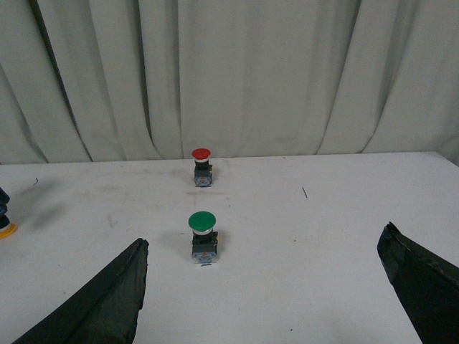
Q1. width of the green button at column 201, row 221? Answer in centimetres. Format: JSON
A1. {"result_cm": 3.7}

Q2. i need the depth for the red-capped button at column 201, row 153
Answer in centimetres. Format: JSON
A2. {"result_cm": 58.2}

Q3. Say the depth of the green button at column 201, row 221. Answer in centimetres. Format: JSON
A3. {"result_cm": 39.9}

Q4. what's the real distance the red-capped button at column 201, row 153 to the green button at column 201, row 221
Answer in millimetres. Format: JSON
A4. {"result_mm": 214}

